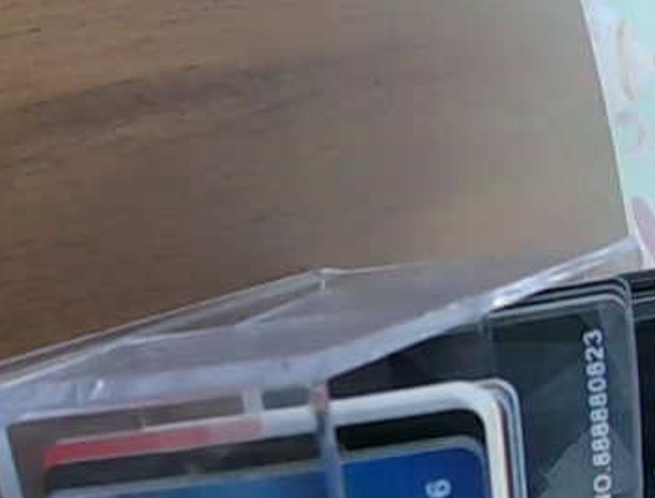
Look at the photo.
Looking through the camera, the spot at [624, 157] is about 55.4 cm away.
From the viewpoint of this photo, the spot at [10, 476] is 8.6 cm away.
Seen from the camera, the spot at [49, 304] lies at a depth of 10.4 cm.
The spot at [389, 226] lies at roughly 19.1 cm from the camera.
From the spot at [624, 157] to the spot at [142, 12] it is 49.6 cm.
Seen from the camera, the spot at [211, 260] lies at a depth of 13.4 cm.
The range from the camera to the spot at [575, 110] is 39.8 cm.
